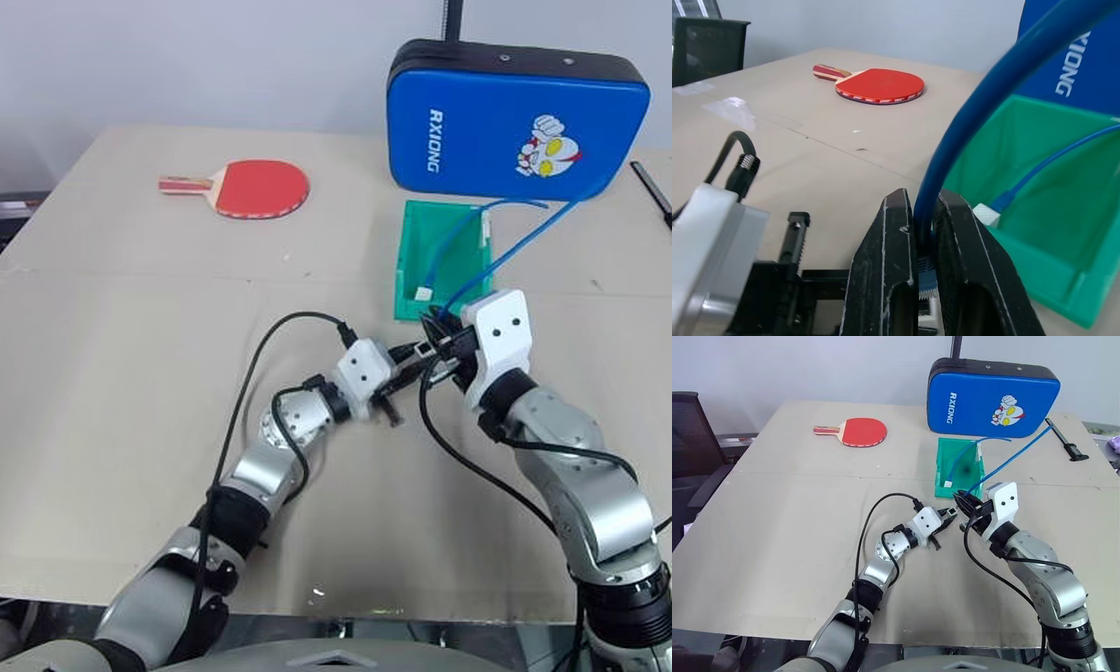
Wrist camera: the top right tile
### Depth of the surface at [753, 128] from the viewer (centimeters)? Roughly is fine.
40 centimeters

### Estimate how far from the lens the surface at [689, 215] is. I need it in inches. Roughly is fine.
4 inches

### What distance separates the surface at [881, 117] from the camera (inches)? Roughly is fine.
16 inches

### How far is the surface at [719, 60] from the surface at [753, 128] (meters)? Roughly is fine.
0.65 meters

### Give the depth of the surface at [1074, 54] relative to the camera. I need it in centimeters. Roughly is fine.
33 centimeters

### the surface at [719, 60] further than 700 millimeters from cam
yes

